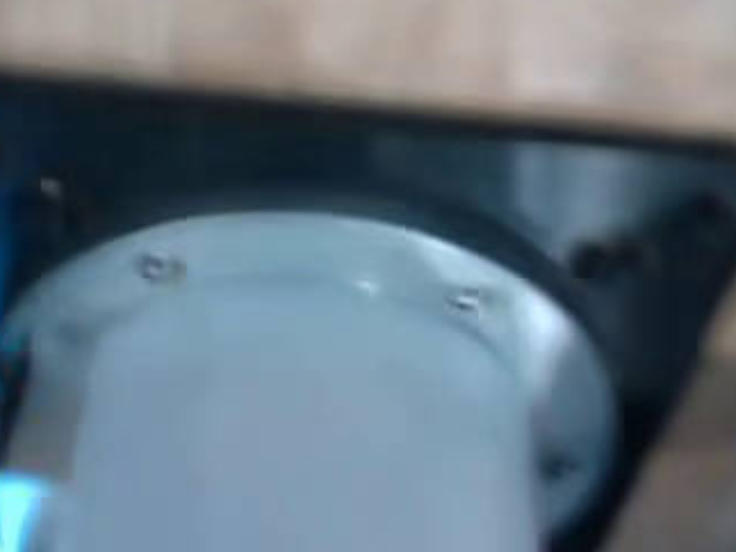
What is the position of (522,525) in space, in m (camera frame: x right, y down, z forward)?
(0.026, 0.042, 0.237)

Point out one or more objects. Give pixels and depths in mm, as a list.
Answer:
- black square mounting plate [625, 213]: 248 mm

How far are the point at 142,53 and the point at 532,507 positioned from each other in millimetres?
104

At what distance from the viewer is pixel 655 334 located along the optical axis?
0.887 feet

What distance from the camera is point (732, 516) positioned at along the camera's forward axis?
318mm

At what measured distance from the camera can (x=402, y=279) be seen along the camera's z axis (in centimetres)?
24.3

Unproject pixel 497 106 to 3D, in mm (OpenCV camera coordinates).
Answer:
(22, -29, 238)

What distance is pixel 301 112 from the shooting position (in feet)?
0.770

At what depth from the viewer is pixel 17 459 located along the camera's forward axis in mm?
230

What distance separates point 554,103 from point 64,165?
8.5 centimetres

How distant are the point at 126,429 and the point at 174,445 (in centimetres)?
1.1

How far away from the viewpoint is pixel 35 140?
236 millimetres

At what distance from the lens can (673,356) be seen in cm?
27.5

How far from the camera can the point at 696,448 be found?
0.301m

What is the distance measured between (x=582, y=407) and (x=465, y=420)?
42mm
